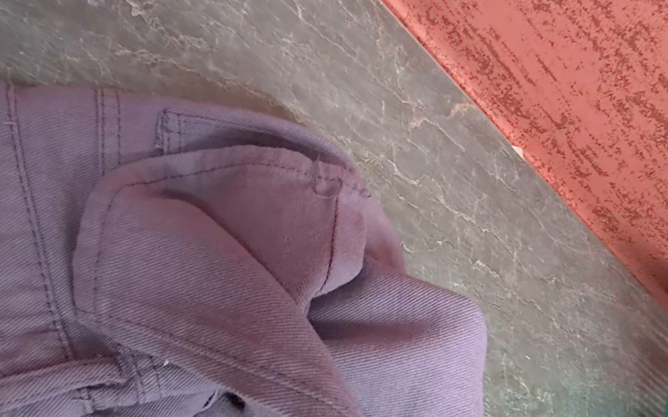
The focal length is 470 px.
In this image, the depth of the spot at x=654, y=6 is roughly 43.3 centimetres.
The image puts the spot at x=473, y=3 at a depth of 48.9 centimetres.
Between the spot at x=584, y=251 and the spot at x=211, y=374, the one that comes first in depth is the spot at x=211, y=374.
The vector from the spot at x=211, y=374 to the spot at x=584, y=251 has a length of 52.8 centimetres.
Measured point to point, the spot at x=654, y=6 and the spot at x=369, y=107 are 25.9 centimetres apart.
